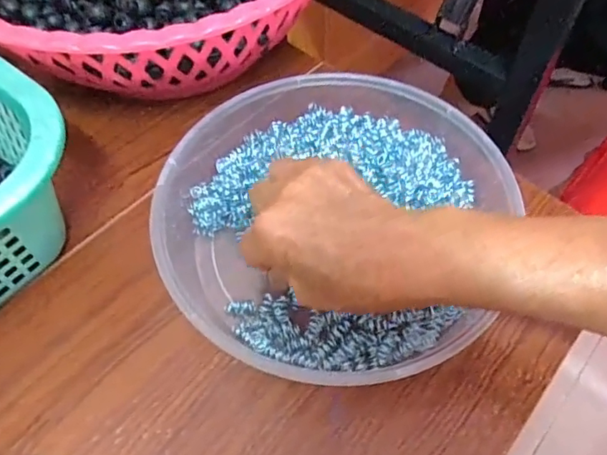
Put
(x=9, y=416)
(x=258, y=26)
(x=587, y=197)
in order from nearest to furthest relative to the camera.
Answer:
(x=9, y=416), (x=258, y=26), (x=587, y=197)

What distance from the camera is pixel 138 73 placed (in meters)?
0.361

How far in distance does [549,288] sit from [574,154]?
1070 mm

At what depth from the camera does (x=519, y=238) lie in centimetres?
22.7

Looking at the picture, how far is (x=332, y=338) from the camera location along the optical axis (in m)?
0.307

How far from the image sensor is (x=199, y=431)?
29.4 cm

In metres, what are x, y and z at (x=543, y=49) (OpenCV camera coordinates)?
(0.218, -0.162, 0.455)

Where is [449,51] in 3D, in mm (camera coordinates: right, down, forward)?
(150, -182, 524)

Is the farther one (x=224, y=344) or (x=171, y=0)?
(x=171, y=0)

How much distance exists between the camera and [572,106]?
110.8 centimetres

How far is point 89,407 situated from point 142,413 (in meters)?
0.032

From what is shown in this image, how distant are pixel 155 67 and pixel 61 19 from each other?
4.26 inches

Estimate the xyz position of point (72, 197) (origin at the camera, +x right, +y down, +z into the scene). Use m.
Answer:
(-0.168, -0.022, 0.390)

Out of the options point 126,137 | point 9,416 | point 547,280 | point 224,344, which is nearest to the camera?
point 547,280

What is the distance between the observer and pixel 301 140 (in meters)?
0.366

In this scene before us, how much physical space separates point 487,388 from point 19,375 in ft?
0.910

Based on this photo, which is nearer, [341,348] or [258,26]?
[341,348]

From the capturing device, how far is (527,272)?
220 mm

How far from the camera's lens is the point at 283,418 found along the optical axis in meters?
0.293

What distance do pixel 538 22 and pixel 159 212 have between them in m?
0.364

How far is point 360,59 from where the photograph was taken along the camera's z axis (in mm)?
1020

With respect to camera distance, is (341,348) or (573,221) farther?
(341,348)

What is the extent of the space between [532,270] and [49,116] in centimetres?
25.7
